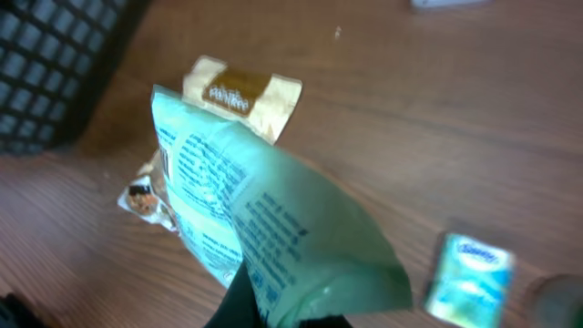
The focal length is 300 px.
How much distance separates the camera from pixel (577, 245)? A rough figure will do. 0.25 metres
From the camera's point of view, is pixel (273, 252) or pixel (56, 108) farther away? pixel (56, 108)
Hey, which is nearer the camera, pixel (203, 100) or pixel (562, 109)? pixel (562, 109)
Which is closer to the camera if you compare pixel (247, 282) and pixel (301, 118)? pixel (247, 282)
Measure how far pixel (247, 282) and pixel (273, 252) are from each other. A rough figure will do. 0.01 metres
